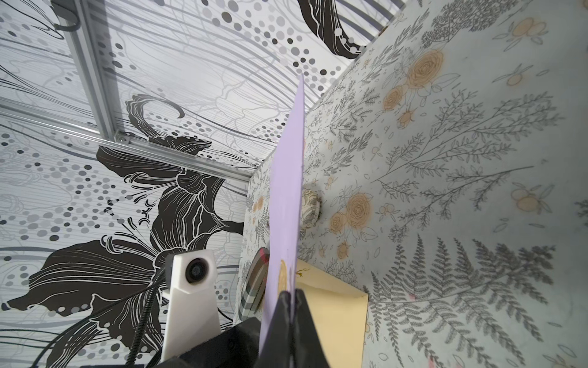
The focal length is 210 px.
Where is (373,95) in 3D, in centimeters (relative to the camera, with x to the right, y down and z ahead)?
(11.8, -11.9, 29.6)

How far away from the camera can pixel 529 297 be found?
133mm

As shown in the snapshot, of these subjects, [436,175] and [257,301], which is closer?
[436,175]

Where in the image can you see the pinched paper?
(286, 190)

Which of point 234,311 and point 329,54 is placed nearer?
point 329,54

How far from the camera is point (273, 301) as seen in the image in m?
0.124

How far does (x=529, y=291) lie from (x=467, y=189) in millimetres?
74

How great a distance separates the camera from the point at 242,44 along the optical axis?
377 millimetres

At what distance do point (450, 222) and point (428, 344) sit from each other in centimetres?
9.8

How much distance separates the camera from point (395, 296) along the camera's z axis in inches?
8.15

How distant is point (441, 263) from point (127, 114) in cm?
70.1

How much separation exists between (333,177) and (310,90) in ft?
0.718

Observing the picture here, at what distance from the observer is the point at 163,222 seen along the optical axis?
614mm

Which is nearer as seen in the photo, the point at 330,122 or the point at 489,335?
the point at 489,335

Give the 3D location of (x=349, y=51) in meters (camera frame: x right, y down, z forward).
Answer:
(0.106, -0.224, 0.374)

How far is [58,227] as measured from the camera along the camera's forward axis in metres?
0.497

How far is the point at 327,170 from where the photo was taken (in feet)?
1.151

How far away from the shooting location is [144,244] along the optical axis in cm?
57.4
